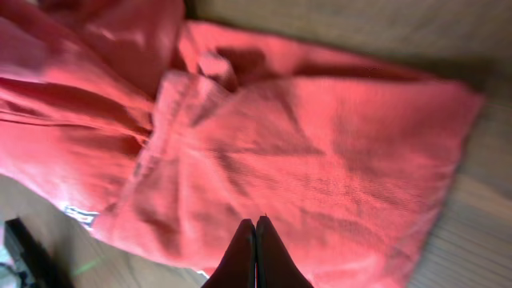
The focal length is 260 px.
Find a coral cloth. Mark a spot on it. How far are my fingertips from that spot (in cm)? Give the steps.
Where the fingertips would meet: pixel (253, 238), depth ≈ 9.5 cm
Coral cloth: pixel (187, 126), depth ≈ 21.6 cm
Ahead = object depth - fingertip depth = 21.6 - 9.5 = 12.1 cm
Right of the fingertips ≈ -5.5 cm
Down from the fingertips ≈ -4.8 cm
Distance = √(ahead² + right² + down²) = √(12.1² + (-5.5)² + (-4.8)²) = 14.1 cm
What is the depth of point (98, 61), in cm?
21.0
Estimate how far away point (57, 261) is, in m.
0.440
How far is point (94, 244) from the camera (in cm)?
36.8
